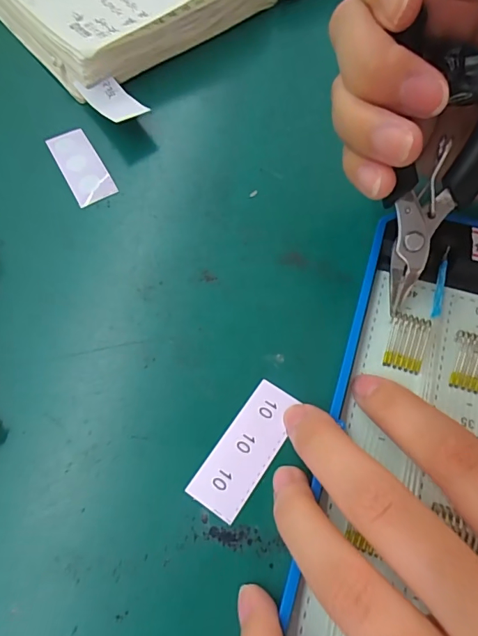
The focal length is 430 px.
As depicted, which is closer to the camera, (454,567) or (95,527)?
(454,567)

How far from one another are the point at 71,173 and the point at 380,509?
0.603ft

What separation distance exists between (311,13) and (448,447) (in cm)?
25.6

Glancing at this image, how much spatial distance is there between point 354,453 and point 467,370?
0.061 m

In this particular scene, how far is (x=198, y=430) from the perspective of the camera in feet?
0.492

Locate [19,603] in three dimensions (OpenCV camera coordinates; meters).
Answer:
(-0.065, 0.084, 0.128)

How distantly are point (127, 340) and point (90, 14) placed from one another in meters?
0.172

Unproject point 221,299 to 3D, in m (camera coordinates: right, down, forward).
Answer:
(-0.007, -0.007, 0.171)

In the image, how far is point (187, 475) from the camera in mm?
143

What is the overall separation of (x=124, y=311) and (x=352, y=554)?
4.52 inches

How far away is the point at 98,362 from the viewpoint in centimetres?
16.1

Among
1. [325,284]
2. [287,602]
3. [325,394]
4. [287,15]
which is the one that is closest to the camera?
[287,602]

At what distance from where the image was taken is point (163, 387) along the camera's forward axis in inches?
6.14

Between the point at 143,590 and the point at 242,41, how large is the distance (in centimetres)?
27.0

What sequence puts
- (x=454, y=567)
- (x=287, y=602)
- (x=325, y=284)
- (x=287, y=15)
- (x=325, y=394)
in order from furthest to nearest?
(x=287, y=15) → (x=325, y=284) → (x=325, y=394) → (x=287, y=602) → (x=454, y=567)

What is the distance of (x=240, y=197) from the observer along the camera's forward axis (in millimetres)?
194

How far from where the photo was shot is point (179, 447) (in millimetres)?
147

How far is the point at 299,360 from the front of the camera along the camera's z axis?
160 millimetres

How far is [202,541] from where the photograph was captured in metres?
0.135

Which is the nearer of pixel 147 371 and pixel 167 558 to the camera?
pixel 167 558

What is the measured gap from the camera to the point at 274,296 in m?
0.171

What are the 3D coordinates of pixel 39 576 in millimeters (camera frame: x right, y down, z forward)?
(-60, 78, 131)
